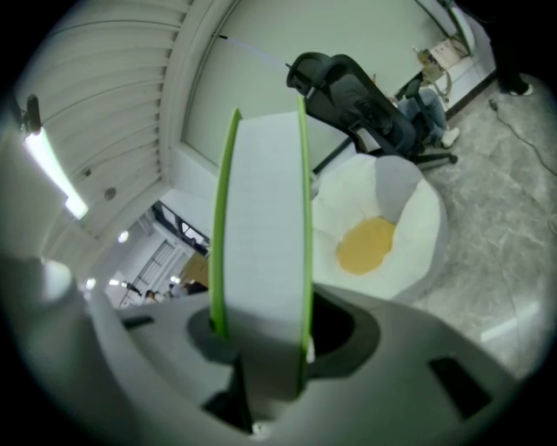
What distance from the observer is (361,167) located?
622 millimetres

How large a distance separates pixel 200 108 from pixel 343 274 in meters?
2.60

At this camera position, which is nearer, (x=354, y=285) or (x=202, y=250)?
(x=354, y=285)

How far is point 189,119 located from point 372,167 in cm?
257.7

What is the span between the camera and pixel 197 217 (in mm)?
3120

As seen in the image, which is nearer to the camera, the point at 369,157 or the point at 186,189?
the point at 369,157

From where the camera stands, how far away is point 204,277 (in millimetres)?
2656

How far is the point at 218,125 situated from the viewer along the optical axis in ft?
5.10

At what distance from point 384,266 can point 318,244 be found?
0.43 m

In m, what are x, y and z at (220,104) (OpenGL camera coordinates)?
(-0.810, 1.538, -1.336)

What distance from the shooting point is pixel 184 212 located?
3.18 meters

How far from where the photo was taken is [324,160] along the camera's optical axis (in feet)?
5.03

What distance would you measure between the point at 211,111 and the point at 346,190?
2064mm

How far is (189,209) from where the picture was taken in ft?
9.83

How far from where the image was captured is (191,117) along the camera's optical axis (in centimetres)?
152.4

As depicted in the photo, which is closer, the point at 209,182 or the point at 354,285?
the point at 354,285

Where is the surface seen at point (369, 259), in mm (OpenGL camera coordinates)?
(464, -210, -592)

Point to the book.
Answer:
[260,218]
